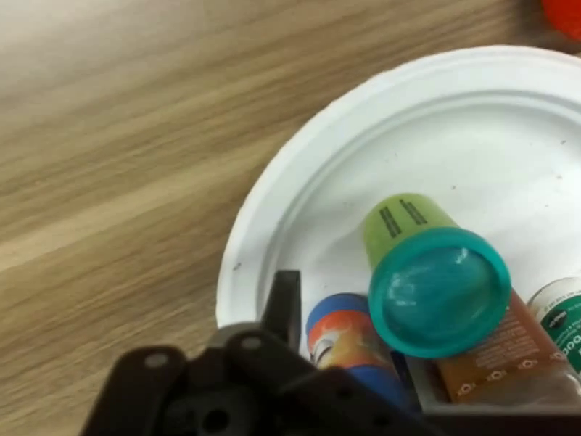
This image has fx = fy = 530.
**Could you tell me the width of the teal-green lid? Answer in a sentence.**
The estimated width of the teal-green lid is 2.0in.

**Which sits in front relative to the camera, the white plate or the teal-green lid? Answer in a sentence.**
Checking the white plate against the teal-green lid, the one with less depth is the teal-green lid.

**Compute the norm of the vector from the white plate seen at (x=508, y=130) to the teal-green lid seen at (x=440, y=277). Reply in plain English.**
Straight-line distance, the white plate seen at (x=508, y=130) to the teal-green lid seen at (x=440, y=277): 3.0in.

